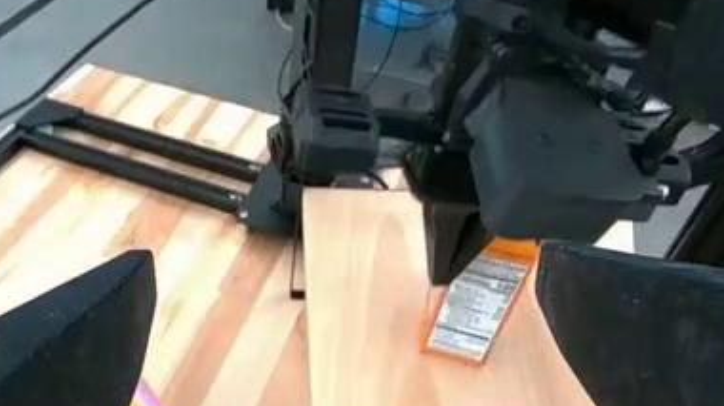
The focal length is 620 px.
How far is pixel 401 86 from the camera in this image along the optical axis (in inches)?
84.98

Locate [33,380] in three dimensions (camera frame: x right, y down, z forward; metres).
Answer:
(-0.039, 0.021, 0.069)

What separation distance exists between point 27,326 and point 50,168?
70.0 cm

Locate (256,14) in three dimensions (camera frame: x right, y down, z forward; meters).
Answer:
(-0.467, -0.828, 2.632)

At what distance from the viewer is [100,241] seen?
62.8 centimetres

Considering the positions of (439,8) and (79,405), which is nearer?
(79,405)

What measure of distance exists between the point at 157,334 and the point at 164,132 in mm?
297

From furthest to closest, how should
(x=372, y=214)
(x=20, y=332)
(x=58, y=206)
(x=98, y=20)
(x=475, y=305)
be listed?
(x=98, y=20)
(x=58, y=206)
(x=372, y=214)
(x=475, y=305)
(x=20, y=332)

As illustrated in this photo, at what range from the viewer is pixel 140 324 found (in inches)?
3.94

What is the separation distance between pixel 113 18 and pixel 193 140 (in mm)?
2047

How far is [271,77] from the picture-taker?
7.594 ft

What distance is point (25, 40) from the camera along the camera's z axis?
2289 mm

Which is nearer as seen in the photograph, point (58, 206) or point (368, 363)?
point (368, 363)

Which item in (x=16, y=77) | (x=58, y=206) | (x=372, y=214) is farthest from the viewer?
(x=16, y=77)

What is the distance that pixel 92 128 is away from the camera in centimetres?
73.4

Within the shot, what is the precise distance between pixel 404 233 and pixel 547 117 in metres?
0.25

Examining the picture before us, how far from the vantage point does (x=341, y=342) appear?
41.8 centimetres

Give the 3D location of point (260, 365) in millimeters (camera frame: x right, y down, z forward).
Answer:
(-93, 146, 558)

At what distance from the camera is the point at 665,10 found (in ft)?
0.70

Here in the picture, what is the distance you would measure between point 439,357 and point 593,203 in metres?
0.21

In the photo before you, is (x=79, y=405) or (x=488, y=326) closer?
(x=79, y=405)

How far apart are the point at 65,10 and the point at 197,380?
2.45m

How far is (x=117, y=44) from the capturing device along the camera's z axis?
92.38 inches
